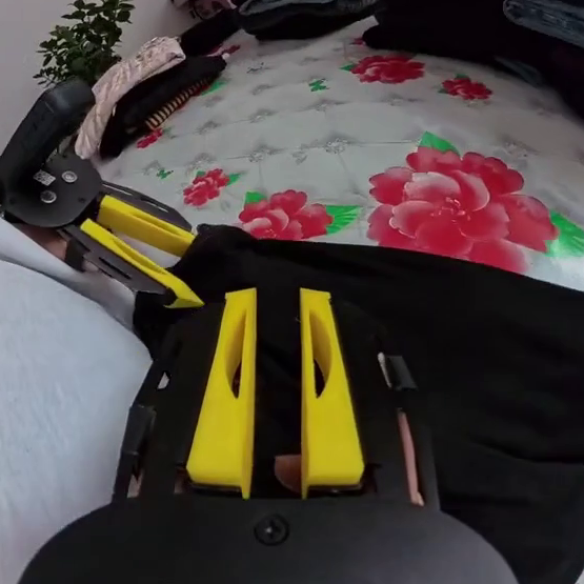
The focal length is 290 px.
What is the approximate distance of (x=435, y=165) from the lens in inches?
14.55

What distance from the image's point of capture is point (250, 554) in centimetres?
3.9

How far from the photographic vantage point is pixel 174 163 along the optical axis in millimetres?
583

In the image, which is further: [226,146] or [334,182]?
[226,146]

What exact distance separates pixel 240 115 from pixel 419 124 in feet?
1.285

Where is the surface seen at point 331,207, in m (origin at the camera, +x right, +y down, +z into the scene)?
(0.055, -0.111, 0.385)

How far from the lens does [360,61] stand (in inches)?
22.98

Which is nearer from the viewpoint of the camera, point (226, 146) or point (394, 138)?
point (394, 138)

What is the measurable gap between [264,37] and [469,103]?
82.1 centimetres

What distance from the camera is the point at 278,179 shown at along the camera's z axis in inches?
17.46

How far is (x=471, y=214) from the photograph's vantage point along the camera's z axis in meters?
0.320

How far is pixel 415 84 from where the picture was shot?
0.482m

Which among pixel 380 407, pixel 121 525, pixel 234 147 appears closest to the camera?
pixel 121 525

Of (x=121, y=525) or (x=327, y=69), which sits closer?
(x=121, y=525)

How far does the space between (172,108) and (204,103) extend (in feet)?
0.389

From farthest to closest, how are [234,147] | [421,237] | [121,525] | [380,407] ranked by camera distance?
[234,147]
[421,237]
[380,407]
[121,525]

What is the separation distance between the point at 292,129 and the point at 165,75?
500 mm

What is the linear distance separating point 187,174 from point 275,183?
216 mm

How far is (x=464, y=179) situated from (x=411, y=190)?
0.078 meters

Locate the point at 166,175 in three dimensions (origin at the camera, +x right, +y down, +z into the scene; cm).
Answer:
(-26.3, -25.3, 56.8)

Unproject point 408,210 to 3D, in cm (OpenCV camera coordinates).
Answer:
(14.6, -9.9, 34.7)

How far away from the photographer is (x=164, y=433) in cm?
6.3

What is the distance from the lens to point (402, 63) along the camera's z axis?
1.749 ft
